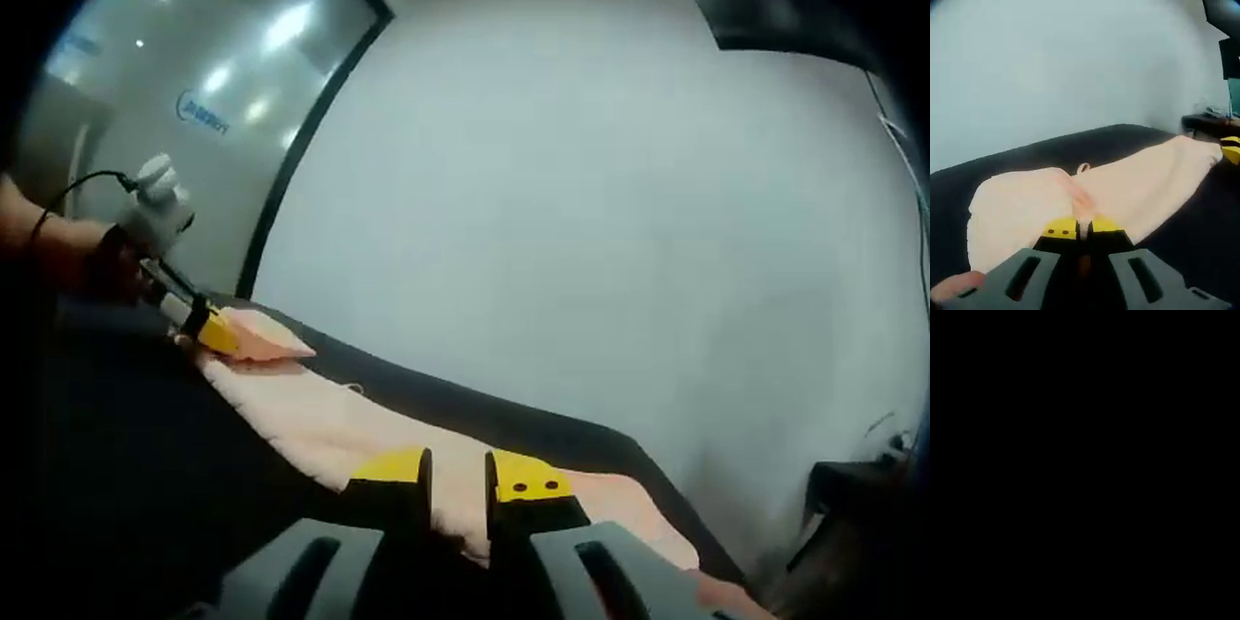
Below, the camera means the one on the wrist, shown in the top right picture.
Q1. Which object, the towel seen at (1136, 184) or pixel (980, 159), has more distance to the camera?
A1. Pixel (980, 159) sits farther back.

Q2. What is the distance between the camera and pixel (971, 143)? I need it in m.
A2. About 0.415 m from the camera.

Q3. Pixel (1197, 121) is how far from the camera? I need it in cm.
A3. Somewhere near 80.4 cm.

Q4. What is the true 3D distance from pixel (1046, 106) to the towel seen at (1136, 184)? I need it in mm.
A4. approx 464 mm

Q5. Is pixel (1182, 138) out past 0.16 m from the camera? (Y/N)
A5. Y

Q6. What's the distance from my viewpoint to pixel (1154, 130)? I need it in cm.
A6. I'd estimate 52.0 cm.

